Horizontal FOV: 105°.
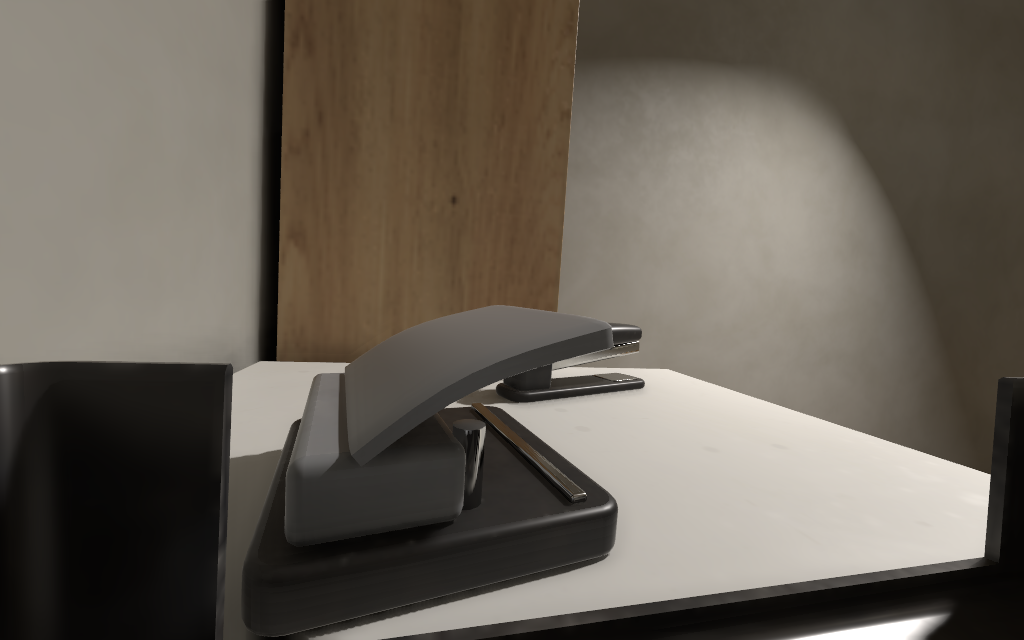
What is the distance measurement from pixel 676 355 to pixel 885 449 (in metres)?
1.33

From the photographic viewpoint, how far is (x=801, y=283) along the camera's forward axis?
1614 mm

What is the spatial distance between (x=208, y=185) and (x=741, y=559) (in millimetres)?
405

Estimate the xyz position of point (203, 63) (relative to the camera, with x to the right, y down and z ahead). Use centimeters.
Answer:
(-23.1, -19.2, 29.6)

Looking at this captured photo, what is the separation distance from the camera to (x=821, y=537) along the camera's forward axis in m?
0.14

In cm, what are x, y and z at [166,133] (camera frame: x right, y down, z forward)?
(-22.5, -12.1, 25.8)

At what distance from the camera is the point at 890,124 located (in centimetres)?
165.4

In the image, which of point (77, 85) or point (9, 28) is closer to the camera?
point (9, 28)

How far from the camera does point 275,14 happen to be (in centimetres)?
43.0

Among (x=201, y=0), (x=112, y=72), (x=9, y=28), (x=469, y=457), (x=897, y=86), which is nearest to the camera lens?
(x=469, y=457)

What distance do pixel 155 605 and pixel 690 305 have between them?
161.7 centimetres

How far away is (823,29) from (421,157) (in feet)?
6.40

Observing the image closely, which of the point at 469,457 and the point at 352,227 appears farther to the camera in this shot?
the point at 352,227

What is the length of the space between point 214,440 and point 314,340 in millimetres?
410

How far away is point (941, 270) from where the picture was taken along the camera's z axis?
1.79m

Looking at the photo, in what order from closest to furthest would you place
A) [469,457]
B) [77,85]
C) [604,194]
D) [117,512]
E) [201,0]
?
[117,512] < [469,457] < [77,85] < [201,0] < [604,194]

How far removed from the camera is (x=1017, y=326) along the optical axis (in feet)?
6.35

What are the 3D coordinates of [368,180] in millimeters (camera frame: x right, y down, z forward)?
(-159, -155, 439)

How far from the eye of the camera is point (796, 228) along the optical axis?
1586 millimetres

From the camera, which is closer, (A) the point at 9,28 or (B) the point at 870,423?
(A) the point at 9,28

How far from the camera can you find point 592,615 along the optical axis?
85 mm

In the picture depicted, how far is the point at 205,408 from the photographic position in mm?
66

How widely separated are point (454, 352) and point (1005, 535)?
0.549 ft
